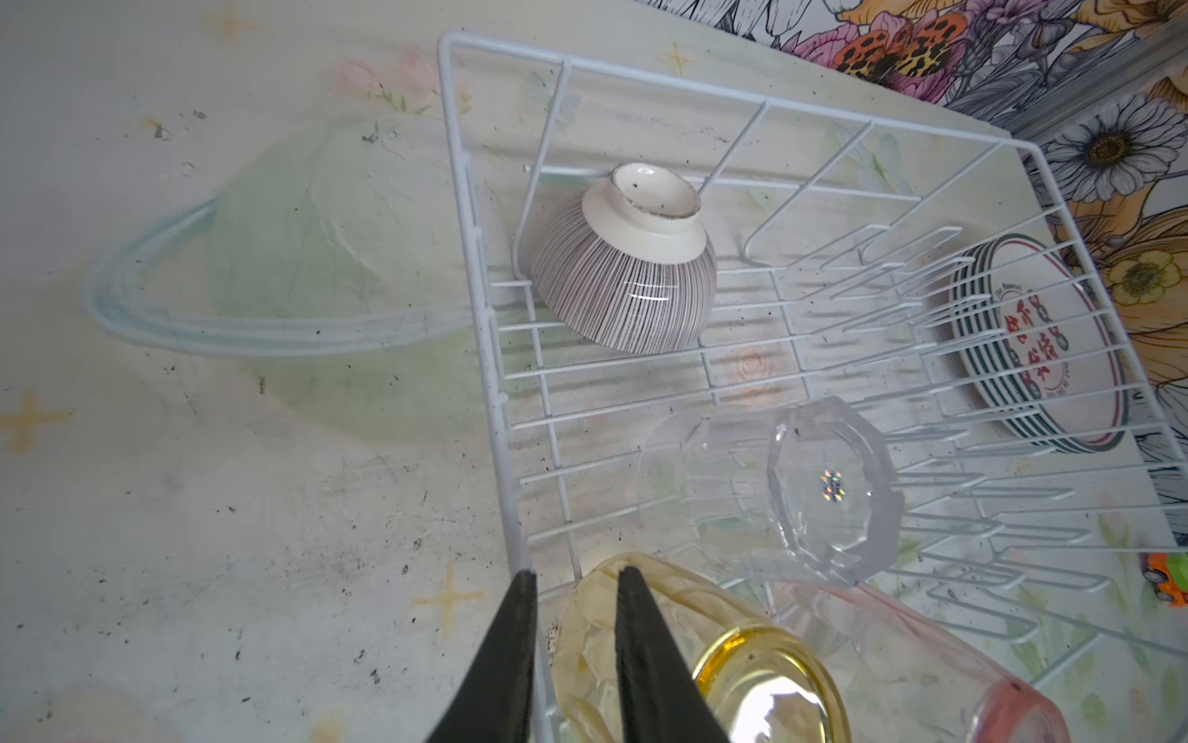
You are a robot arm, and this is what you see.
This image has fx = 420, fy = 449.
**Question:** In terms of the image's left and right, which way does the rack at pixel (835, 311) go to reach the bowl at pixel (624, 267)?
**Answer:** left

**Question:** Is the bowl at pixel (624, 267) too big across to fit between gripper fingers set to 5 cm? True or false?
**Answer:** True

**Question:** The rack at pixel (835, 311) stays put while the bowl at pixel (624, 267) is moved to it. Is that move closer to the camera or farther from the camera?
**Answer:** farther

